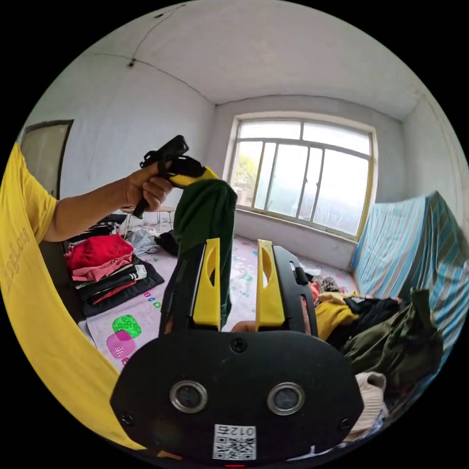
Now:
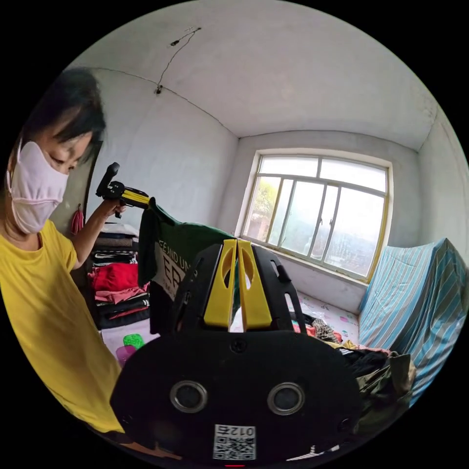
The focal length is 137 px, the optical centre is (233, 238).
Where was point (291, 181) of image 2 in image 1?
[273, 144]
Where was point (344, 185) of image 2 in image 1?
[328, 147]
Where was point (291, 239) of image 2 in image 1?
[278, 201]
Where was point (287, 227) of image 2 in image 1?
[273, 190]
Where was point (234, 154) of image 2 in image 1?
[212, 122]
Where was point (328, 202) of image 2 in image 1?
[312, 164]
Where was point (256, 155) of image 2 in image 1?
[235, 120]
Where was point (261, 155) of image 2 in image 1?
[240, 120]
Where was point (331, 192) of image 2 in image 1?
[316, 154]
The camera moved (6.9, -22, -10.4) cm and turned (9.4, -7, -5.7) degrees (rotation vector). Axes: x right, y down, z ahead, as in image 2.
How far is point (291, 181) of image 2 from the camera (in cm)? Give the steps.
In image 1: (273, 144)
Lens distortion: too large to triangulate
Depth by eye ≈ 273.2 cm
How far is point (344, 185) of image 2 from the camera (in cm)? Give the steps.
In image 1: (328, 147)
Lens distortion: too large to triangulate
Depth by eye ≈ 203.5 cm
